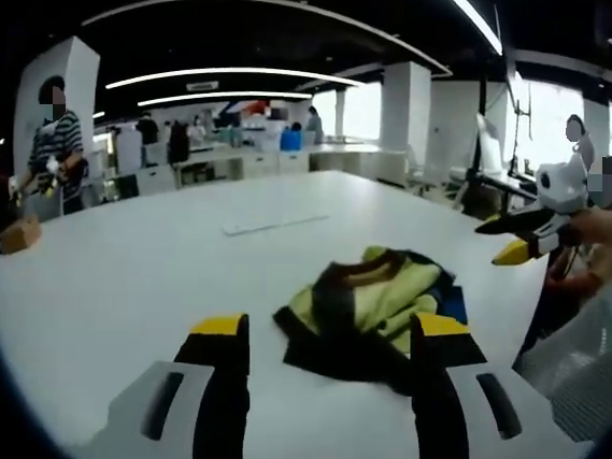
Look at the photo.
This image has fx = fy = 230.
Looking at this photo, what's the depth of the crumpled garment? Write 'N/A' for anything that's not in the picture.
27.7 cm
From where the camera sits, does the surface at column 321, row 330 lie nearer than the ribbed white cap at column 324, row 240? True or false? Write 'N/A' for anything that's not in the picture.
N/A
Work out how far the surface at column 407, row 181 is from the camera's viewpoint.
328.8 cm
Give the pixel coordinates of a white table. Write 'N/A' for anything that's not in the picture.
column 136, row 278
